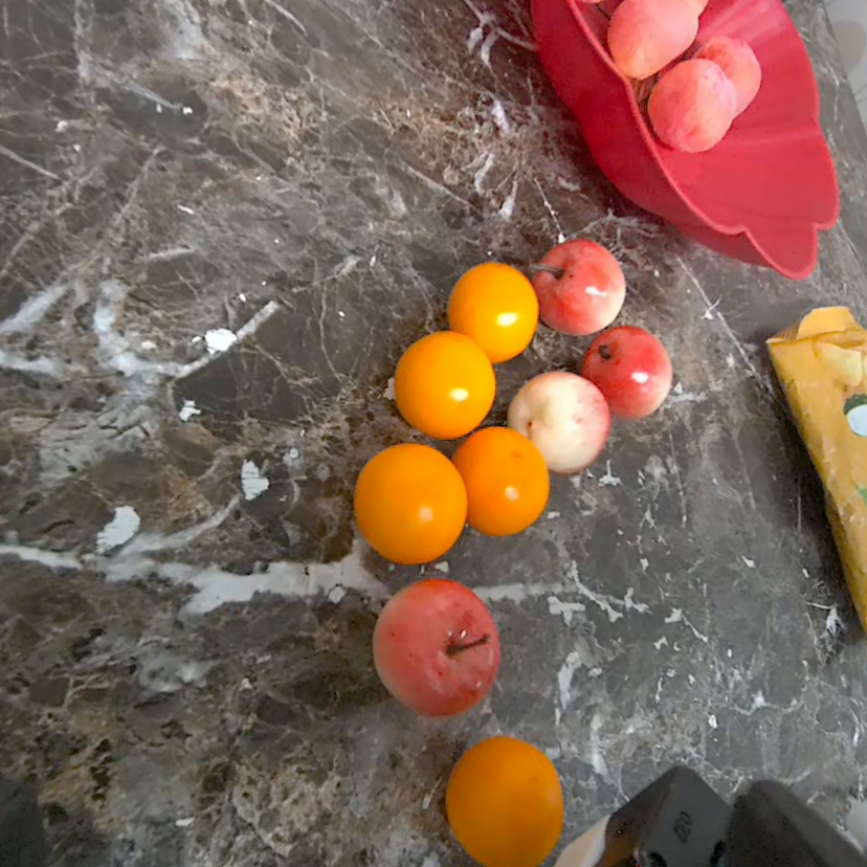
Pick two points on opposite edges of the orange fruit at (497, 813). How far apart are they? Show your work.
Physical span ≈ 3.3 cm
Opposite edges: (463, 848), (550, 760)
Span in the image = √((550 − 463)² + (848 − 760)²) = 124 px
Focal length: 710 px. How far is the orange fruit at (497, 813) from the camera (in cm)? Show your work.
Depth = focal length × physical span / span in the image = 710 × 3.3 / 124 = 18.9 cm
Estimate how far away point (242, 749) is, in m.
0.179
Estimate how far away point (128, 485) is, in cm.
17.9
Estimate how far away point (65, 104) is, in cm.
19.4
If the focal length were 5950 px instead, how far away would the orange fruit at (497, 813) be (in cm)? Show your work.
Depth = focal length × physical span / span in the image = 5950 × 3.3 / 124 = 158.3 cm
